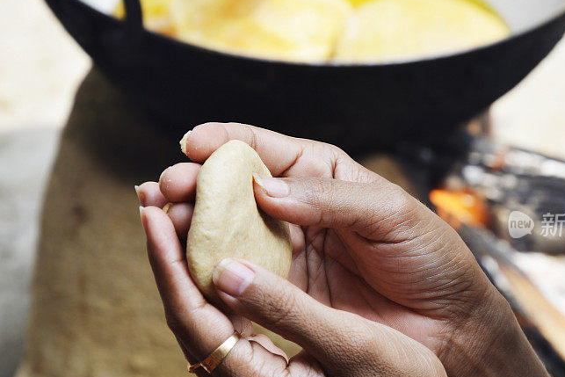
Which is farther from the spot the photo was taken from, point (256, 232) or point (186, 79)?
point (186, 79)
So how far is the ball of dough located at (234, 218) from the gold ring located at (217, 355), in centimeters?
4.7cm
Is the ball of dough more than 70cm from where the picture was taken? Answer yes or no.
no
